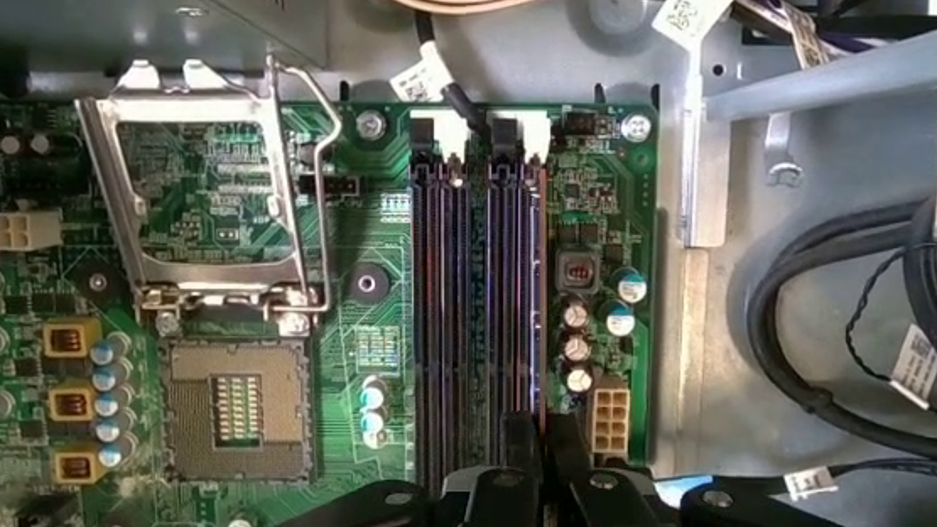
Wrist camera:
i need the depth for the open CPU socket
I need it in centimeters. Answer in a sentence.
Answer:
I'd estimate 18.9 cm.
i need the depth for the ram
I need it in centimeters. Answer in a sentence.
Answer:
I'd estimate 17.5 cm.
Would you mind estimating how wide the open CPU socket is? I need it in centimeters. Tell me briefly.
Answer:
Approximately 3.9 cm.
